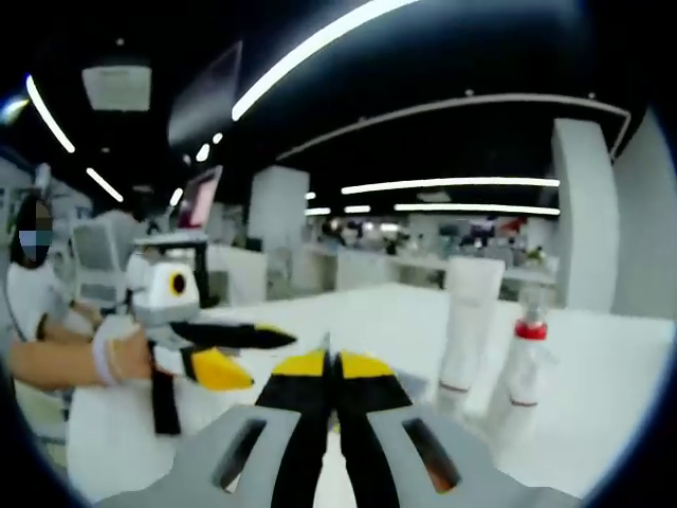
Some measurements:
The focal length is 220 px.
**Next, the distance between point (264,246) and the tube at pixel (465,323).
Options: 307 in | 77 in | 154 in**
154 in

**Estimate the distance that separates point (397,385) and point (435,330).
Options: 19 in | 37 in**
19 in

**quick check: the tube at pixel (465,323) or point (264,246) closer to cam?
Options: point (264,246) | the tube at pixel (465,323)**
the tube at pixel (465,323)

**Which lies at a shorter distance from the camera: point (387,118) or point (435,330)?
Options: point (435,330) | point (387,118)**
point (435,330)

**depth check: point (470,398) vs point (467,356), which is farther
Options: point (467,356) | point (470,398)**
point (470,398)

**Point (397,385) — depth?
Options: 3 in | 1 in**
3 in

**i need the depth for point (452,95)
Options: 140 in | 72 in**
72 in

